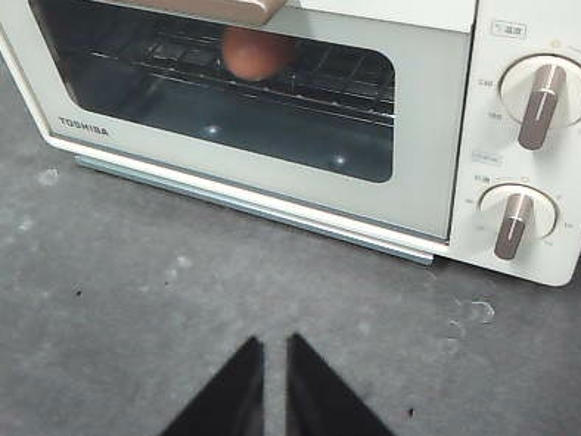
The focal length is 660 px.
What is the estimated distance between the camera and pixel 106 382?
1.231 ft

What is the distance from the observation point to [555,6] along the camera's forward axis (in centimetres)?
25.2

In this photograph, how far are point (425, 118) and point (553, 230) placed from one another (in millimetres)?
85

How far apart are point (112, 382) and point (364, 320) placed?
0.147 metres

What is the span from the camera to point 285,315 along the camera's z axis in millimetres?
395

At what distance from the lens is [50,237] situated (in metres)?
0.453

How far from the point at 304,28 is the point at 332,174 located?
97 mm

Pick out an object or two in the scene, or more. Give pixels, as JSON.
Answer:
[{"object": "oven", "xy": [275, 39]}]

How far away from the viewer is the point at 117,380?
37.5 centimetres

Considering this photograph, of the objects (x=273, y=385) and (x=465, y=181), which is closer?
(x=465, y=181)

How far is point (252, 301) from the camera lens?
1.323 ft

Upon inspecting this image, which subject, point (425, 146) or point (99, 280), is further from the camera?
point (99, 280)

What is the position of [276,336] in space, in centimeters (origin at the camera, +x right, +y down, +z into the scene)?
(-0.8, 6.9, 38.6)

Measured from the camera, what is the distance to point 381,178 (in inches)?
14.44

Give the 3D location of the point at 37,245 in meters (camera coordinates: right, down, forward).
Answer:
(-0.172, 0.019, 0.449)

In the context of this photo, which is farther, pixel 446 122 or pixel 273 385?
pixel 273 385

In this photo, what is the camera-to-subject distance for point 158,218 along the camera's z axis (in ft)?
1.498

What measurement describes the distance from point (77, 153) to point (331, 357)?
0.798ft
